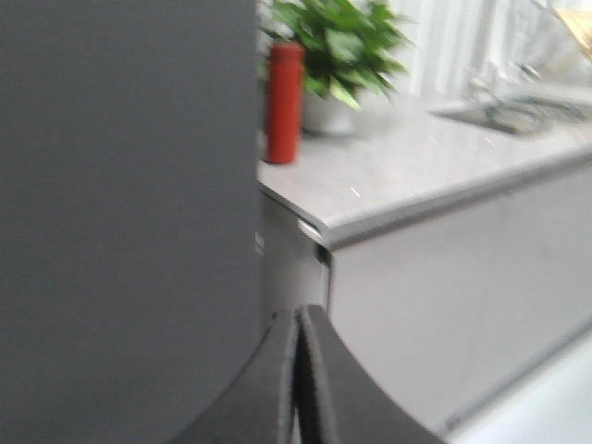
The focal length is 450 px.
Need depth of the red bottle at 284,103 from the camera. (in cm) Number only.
90.3
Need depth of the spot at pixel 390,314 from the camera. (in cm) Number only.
95.1
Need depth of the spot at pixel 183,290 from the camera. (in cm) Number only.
52.2
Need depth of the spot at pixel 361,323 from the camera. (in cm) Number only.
90.8
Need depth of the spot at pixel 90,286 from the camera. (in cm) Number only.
45.5
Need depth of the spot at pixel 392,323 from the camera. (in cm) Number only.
96.6
